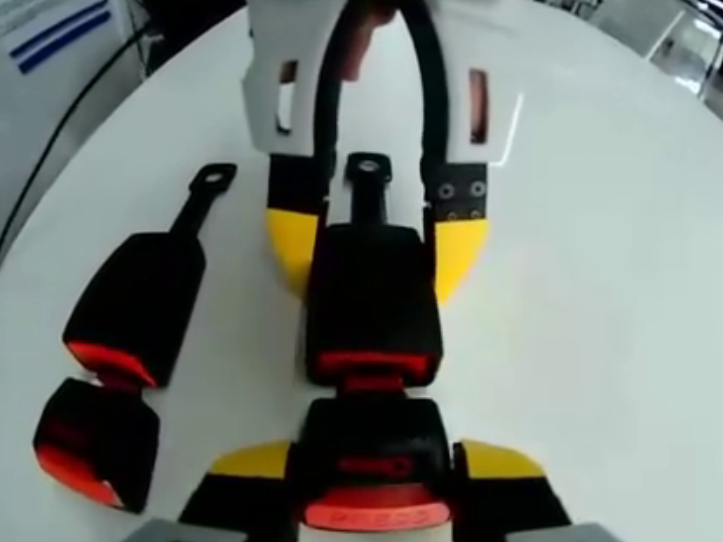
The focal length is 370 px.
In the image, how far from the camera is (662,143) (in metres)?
0.340

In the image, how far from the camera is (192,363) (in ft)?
0.488

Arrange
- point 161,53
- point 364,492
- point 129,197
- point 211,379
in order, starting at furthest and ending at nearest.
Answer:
point 161,53 → point 129,197 → point 211,379 → point 364,492

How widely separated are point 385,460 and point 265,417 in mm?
58

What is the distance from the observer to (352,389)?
0.128 m

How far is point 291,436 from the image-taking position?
5.22 inches

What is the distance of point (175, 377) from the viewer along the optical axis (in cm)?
14.4

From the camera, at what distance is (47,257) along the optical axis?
0.599ft

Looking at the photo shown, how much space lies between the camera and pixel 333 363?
0.128 metres

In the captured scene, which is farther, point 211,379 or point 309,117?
point 211,379

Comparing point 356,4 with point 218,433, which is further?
point 218,433

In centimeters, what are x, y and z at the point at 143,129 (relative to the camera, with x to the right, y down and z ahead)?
(-19.9, -13.1, 27.7)

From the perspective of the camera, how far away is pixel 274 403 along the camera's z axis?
0.141 m

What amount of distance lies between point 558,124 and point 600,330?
24.2 centimetres

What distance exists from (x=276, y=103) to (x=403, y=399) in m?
0.113

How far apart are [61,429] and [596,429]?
226 millimetres

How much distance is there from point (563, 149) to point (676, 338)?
19.3 cm

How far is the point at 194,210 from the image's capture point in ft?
0.652

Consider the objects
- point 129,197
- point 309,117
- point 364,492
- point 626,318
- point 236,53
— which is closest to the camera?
point 364,492

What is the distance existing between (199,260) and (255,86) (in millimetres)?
91

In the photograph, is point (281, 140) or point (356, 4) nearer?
point (356, 4)

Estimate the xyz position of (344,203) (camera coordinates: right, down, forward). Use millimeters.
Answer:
(-10, -40, 216)

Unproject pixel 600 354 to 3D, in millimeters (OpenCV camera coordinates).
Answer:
(123, 42, 158)
